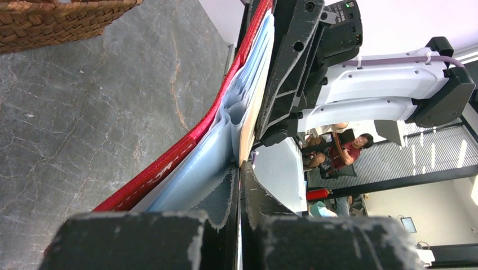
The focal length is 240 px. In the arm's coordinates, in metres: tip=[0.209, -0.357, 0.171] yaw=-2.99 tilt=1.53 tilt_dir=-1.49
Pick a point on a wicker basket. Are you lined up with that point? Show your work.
Wicker basket: at (40, 22)
Where the gripper would land, going straight down: (86, 210)
Offset right in the picture ≈ -0.106 m
Offset up in the picture ≈ 0.094 m
Picture right, in the arm's axes = (cos(yaw), sin(yaw)) = (cos(-2.99), sin(-2.99)) = (-0.989, -0.151)
Picture up, in the arm's axes = (-sin(yaw), cos(yaw)) = (0.151, -0.989)
Move = offset right · picture right + offset up · picture up = -0.106 · (-0.989, -0.151) + 0.094 · (0.151, -0.989) = (0.119, -0.077) m
Target = tip + move = (0.209, -0.357) + (0.119, -0.077) = (0.328, -0.434) m
Length of the move = √(0.119² + (-0.077)²) = 0.142 m
Lined up (within 0.02 m)? 0.142 ≥ 0.02, so no
